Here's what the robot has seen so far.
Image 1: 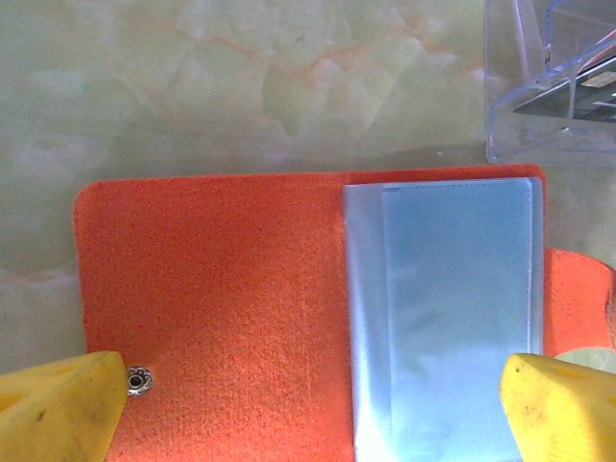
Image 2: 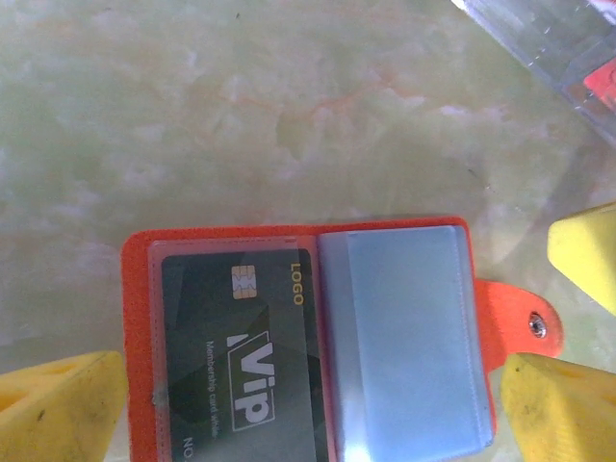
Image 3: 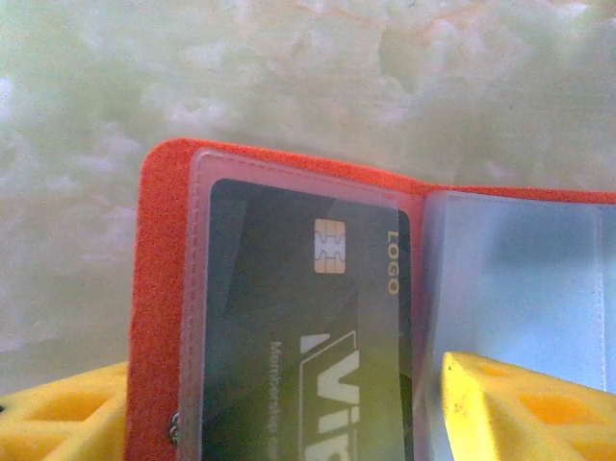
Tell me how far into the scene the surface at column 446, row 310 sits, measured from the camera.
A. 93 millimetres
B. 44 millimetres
A
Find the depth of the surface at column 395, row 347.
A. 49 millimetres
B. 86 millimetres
B
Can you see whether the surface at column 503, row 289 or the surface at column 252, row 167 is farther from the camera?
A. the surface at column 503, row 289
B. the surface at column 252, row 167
A
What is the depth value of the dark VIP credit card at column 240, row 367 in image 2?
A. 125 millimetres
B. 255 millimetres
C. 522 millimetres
A
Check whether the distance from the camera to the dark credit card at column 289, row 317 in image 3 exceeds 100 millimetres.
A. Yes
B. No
B
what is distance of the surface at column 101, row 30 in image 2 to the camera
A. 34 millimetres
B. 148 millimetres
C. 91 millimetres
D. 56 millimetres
B
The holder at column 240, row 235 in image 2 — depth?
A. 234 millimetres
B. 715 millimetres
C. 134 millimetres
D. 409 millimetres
C
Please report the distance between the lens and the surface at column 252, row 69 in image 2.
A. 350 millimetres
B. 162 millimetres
B
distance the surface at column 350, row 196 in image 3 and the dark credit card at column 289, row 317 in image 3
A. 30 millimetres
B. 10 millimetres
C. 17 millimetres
A
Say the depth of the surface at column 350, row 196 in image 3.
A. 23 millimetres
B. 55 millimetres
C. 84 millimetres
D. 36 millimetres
C
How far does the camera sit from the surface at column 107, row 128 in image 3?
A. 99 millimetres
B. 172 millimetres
A
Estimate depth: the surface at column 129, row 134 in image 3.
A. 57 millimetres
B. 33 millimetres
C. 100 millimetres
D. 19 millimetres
C
